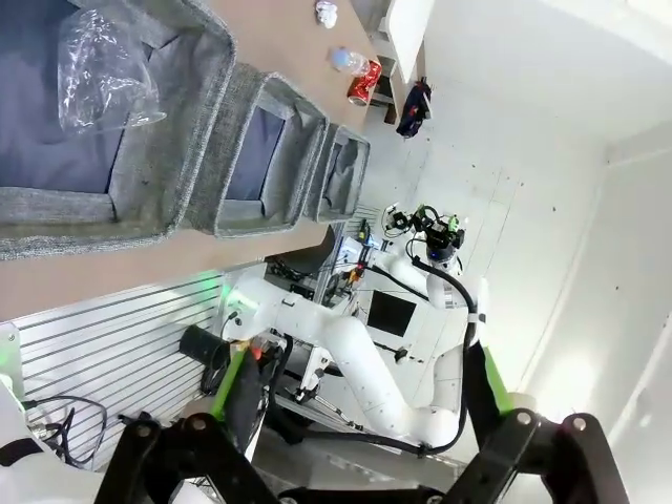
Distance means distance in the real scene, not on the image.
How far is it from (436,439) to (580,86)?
2.804 m

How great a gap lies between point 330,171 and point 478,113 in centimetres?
317.5

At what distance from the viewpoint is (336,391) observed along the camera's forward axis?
3.552 m

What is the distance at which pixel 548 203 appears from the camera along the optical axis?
134.14 inches

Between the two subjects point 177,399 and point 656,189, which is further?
point 656,189

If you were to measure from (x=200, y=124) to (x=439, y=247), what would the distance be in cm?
79.3

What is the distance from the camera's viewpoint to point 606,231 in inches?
110.93

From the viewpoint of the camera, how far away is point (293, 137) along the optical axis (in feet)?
2.218

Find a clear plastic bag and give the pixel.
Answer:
(105, 74)

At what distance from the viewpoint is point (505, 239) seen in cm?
356.2

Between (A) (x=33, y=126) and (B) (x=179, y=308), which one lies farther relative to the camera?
(B) (x=179, y=308)

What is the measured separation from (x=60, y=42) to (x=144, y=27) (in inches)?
3.86

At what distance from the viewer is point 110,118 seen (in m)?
0.307

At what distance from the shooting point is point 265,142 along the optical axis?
62.2cm

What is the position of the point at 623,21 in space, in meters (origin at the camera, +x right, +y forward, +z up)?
(1.479, 1.291, 1.234)

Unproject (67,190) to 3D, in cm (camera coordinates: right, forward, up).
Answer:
(-25.6, 29.0, 6.3)

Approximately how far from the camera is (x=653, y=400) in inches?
58.44
